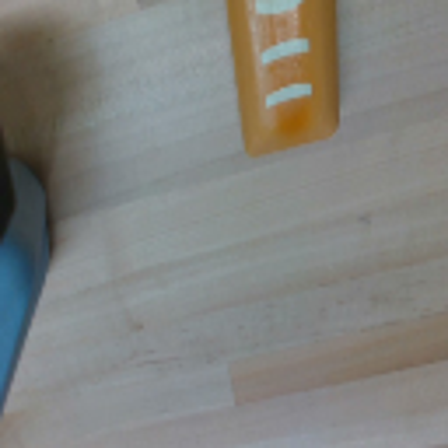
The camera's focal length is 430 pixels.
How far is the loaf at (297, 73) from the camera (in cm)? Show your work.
Physical span ≈ 4.5 cm
Edge pixels: (237, 79), (338, 70)
Apparent span = √((338 - 237)² + (79 - 70)²) = 101 px
Depth = focal length · physical span / apparent span = 430 · 4.5 / 101 = 19.2 cm
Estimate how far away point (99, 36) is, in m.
0.206
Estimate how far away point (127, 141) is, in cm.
22.9
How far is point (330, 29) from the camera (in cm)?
18.7
